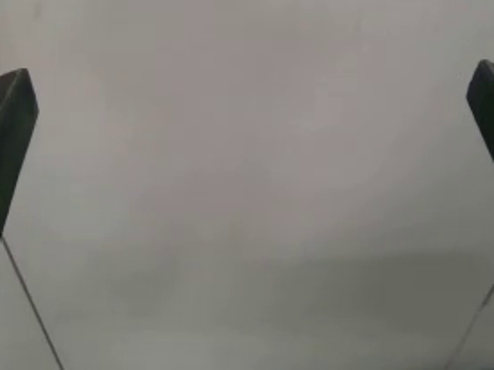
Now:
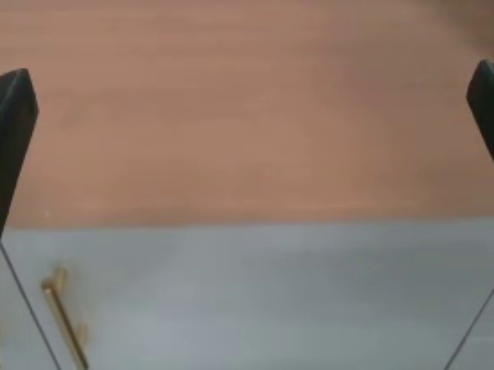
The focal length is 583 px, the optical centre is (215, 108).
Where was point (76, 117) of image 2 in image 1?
out of view
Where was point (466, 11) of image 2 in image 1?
out of view
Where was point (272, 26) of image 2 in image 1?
out of view
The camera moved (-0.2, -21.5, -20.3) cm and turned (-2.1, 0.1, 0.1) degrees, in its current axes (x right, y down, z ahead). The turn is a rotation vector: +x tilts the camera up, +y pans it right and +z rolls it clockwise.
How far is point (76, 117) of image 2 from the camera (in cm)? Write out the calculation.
In image 1: out of view, so can't triangulate
Estimated depth ≈ 45.7 cm
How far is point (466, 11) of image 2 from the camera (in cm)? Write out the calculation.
In image 1: out of view, so can't triangulate
Estimated depth ≈ 56.1 cm
